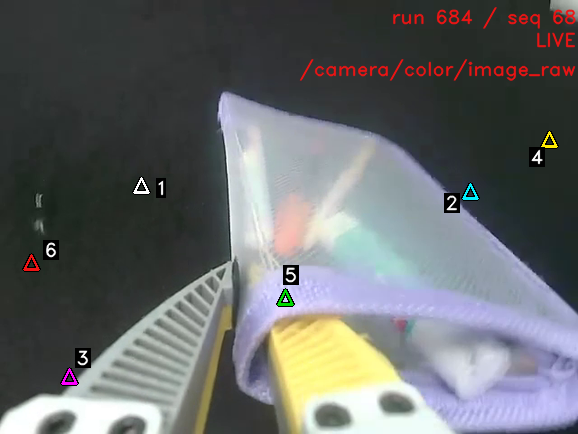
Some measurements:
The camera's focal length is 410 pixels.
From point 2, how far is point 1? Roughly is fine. A string stretched from point 2 to point 1 would measure 240 mm.
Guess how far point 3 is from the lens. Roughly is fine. From where the picture was taken, point 3 is about 262 mm away.
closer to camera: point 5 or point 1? Between point 1 and point 5, the nearer to the camera turns out to be point 5.
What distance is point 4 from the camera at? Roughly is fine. Point 4 has a depth from the camera of 320 mm.
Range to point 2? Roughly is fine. Measured from the camera, point 2 is 309 mm away.
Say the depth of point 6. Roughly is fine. The camera sees point 6 at a depth of 272 mm.
